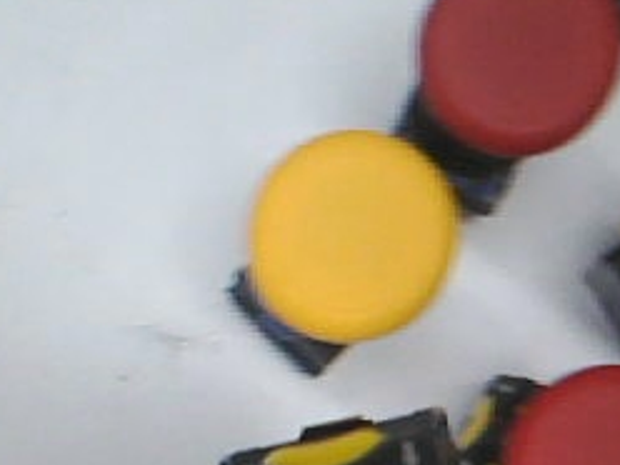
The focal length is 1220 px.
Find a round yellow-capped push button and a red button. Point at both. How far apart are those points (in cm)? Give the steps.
Round yellow-capped push button: pixel (353, 226), depth ~ 21.8 cm
Red button: pixel (526, 51), depth ~ 22.2 cm
Difference across the image ~ 4.5 cm
Depth difference = 22.2 - 21.8 = 0.4 cm
Straight-line distance = sqrt(difference across the image**2 + depth difference**2) = sqrt(4.5**2 + 0.4**2) = 4.5 cm
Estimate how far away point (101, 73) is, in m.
0.290
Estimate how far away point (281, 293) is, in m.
0.217
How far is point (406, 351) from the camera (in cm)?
29.4
